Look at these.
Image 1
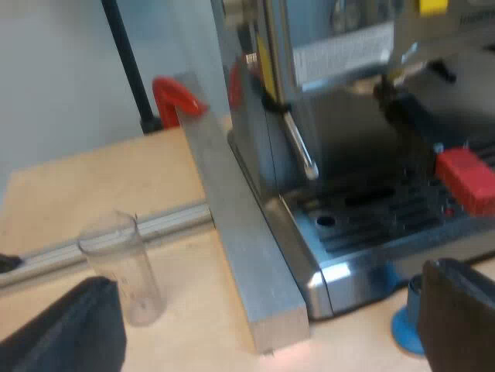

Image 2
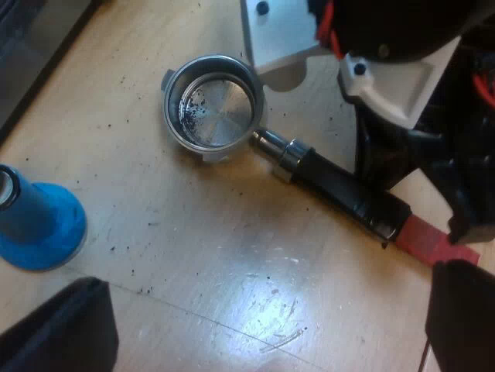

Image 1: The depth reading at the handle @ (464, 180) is 27.4 cm.
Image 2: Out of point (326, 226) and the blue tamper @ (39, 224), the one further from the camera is point (326, 226).
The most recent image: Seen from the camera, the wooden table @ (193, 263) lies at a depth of 27.9 cm.
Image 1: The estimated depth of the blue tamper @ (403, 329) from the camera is 40.1 cm.
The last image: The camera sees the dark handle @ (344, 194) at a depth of 28.4 cm.
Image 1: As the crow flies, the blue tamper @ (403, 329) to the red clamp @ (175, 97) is 47.5 cm.
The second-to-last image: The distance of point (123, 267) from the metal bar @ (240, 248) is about 11.5 cm.
